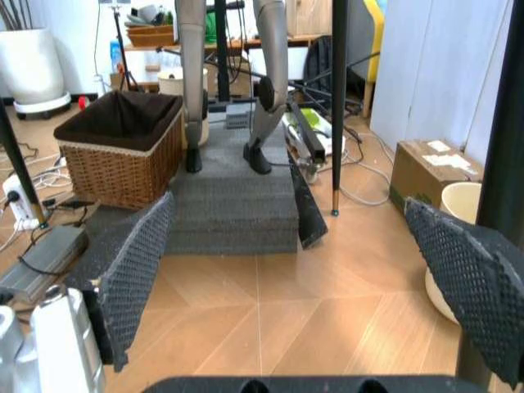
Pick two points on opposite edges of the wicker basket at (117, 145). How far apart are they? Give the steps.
True span ≈ 49.0 cm
Edges: (116, 206), (119, 91)
Apparent span = √((119 − 116)² + (206 − 91)²) = 115 px
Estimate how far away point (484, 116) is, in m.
1.012
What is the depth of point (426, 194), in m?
1.020
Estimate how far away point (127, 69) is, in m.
2.082
